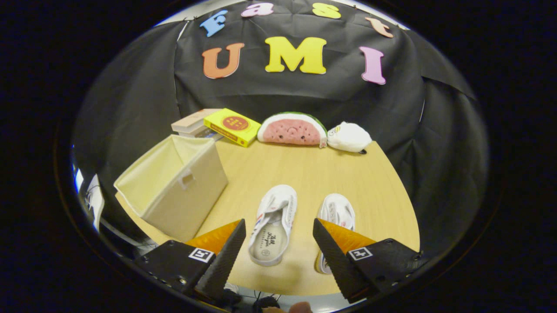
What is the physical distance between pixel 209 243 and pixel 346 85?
89.7 centimetres

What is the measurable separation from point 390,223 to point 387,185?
18.4 cm

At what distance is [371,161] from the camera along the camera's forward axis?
0.508 meters

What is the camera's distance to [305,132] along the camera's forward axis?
0.556 meters

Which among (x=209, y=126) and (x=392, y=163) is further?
(x=392, y=163)

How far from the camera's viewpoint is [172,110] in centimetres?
78.6

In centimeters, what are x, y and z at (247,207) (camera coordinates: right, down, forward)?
(-8.9, 14.3, 33.1)

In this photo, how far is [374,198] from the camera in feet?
1.129

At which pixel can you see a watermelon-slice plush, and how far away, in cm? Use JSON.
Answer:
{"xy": [292, 129], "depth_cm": 55.3}

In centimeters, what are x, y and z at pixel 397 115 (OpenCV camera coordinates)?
(76.1, -32.9, 64.7)

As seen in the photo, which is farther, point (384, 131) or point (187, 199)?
point (384, 131)

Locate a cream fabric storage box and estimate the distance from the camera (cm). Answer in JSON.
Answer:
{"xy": [174, 187], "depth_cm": 18.6}

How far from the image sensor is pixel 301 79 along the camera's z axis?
671mm

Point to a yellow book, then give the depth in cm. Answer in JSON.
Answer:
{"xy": [232, 126], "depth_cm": 59.7}

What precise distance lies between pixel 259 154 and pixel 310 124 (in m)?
0.251

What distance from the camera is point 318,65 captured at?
1.958ft

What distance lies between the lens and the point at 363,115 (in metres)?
0.723

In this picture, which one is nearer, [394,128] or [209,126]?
[209,126]

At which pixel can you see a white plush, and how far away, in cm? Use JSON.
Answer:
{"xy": [349, 137], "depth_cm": 51.6}

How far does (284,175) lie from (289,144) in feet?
0.691

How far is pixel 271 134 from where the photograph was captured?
1.882ft
